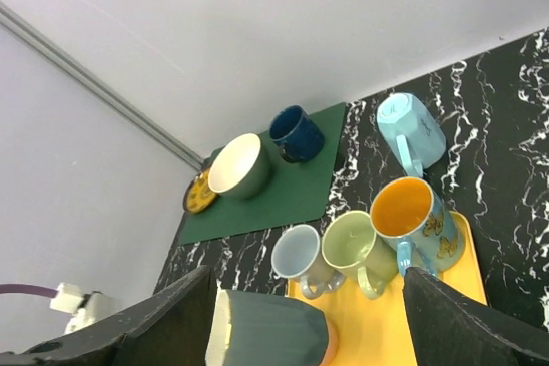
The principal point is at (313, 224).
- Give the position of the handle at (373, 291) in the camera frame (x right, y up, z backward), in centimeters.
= (7.5, -8.3, -49.5)
